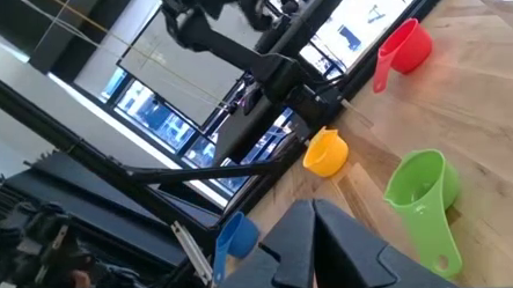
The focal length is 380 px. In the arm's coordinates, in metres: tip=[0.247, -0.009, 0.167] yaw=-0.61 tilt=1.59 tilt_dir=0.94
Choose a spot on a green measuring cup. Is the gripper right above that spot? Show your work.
Green measuring cup: at (427, 169)
Spot straight below the gripper: below the picture
Error right in the picture ≈ 0.026 m
Error up in the picture ≈ 0.242 m
Picture right, in the arm's axes = (cos(yaw), sin(yaw)) = (cos(-0.61), sin(-0.61)) = (0.820, -0.573)
Picture up, in the arm's axes = (-sin(yaw), cos(yaw)) = (0.573, 0.820)
Move = error right · picture right + error up · picture up = 0.026 · (0.820, -0.573) + 0.242 · (0.573, 0.820) = (0.160, 0.184) m
New position = tip + move = (0.247, -0.009) + (0.160, 0.184) = (0.407, 0.175) m
Length of the move = √(0.160² + 0.184²) = 0.244 m
Lined up (within 0.02 m)? 0.244 ≥ 0.02, so no
